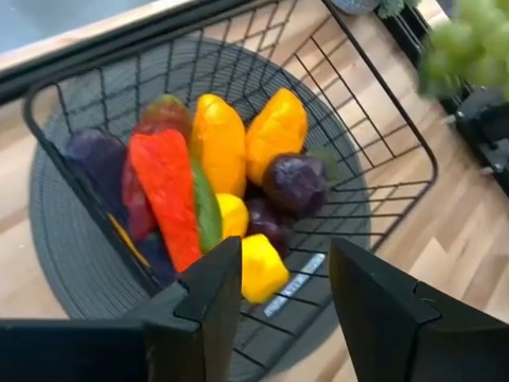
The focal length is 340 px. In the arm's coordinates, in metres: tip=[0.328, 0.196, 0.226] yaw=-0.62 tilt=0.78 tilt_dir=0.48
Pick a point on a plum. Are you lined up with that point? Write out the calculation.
Plum: pixel (294, 180)
Spot straight below the gripper: (165, 291)
Gap right in the image ~ 0.088 m
Gap up in the image ~ 0.091 m
Image right, in the arm's axes = (cos(yaw), sin(yaw)) = (cos(-0.62), sin(-0.62)) = (0.814, -0.581)
Image up, in the arm's axes = (-sin(yaw), cos(yaw)) = (0.581, 0.814)
Move = gap right * image right + gap up * image up = 0.088 * (0.814, -0.581) + 0.091 * (0.581, 0.814) = (0.125, 0.023) m
New position = tip + move = (0.328, 0.196) + (0.125, 0.023) = (0.453, 0.219) m
Distance to move = sqrt(0.125**2 + 0.023**2) = 0.127 m
Lined up (within 0.02 m)? 0.127 >= 0.02, so no
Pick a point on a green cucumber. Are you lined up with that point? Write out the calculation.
Green cucumber: pixel (209, 218)
Spot straight below the gripper: (165, 291)
Gap right in the image ~ 0.007 m
Gap up in the image ~ 0.043 m
Image right, in the arm's axes = (cos(yaw), sin(yaw)) = (cos(-0.62), sin(-0.62)) = (0.814, -0.581)
Image up, in the arm's axes = (-sin(yaw), cos(yaw)) = (0.581, 0.814)
Move = gap right * image right + gap up * image up = 0.007 * (0.814, -0.581) + 0.043 * (0.581, 0.814) = (0.031, 0.031) m
New position = tip + move = (0.328, 0.196) + (0.031, 0.031) = (0.359, 0.227) m
Distance to move = sqrt(0.031**2 + 0.031**2) = 0.044 m
Lined up (within 0.02 m)? 0.044 >= 0.02, so no
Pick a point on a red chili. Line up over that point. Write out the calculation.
Red chili: pixel (157, 150)
Spot straight below the gripper: (165, 291)
Gap right in the image ~ -0.034 m
Gap up in the image ~ 0.075 m
Image right, in the arm's axes = (cos(yaw), sin(yaw)) = (cos(-0.62), sin(-0.62)) = (0.814, -0.581)
Image up, in the arm's axes = (-sin(yaw), cos(yaw)) = (0.581, 0.814)
Move = gap right * image right + gap up * image up = -0.034 * (0.814, -0.581) + 0.075 * (0.581, 0.814) = (0.016, 0.081) m
New position = tip + move = (0.328, 0.196) + (0.016, 0.081) = (0.344, 0.277) m
Distance to move = sqrt(0.016**2 + 0.081**2) = 0.083 m
Already lined up (within 0.02 m)? 0.083 >= 0.02, so no
